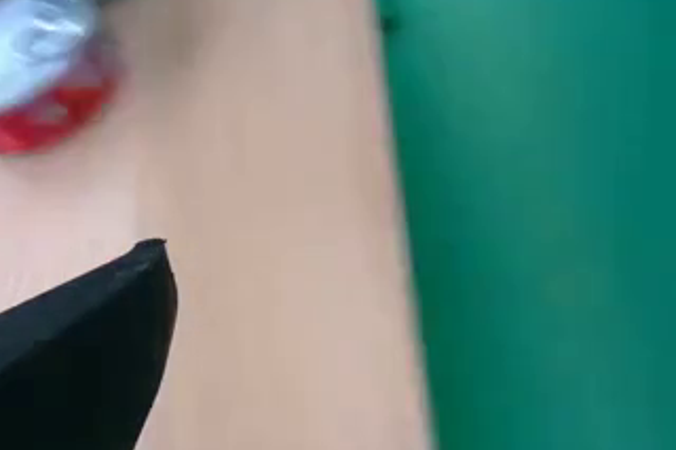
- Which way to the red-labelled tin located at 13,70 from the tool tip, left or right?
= left
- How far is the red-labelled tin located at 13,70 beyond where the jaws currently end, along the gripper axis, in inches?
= 7.4
